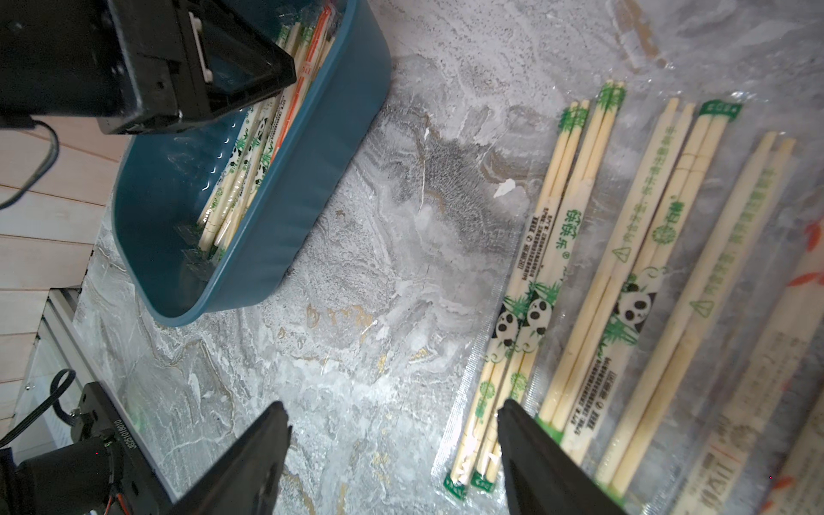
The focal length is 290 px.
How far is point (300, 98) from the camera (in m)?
0.227
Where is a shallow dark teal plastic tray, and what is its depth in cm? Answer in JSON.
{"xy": [161, 192], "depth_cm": 25.7}
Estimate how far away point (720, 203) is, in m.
0.123
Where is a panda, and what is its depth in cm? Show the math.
Location: (633, 306)
Endpoints: (625, 323), (640, 292)
Apparent span = sqrt((640 - 625)^2 + (323 - 292)^2) = 34 px
Physical span: about 1.5 cm
Depth = focal length * physical span / apparent span = 290 * 1.5 / 34 = 12.8 cm
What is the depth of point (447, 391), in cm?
16.8
